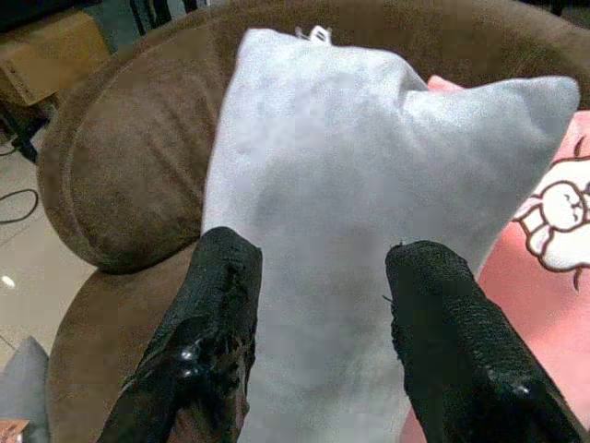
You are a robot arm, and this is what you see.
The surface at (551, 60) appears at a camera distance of 43.5 centimeters.
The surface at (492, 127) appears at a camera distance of 15.7 centimeters.
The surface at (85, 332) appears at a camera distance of 58.5 centimeters.
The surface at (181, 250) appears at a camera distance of 69.2 centimeters.
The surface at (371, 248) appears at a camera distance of 19.2 centimeters.
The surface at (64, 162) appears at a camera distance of 54.9 centimeters.
